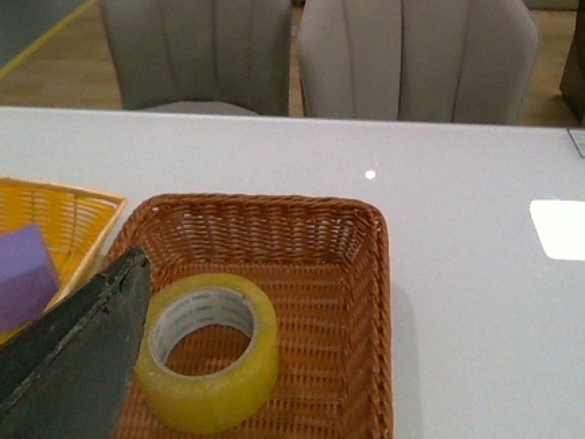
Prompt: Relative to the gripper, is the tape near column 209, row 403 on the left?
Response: Yes.

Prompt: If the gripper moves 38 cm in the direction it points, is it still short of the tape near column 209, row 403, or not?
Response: No.

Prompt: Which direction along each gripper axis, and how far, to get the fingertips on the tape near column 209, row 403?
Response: Left 9.0 cm / down 26.9 cm / forward 15.5 cm.

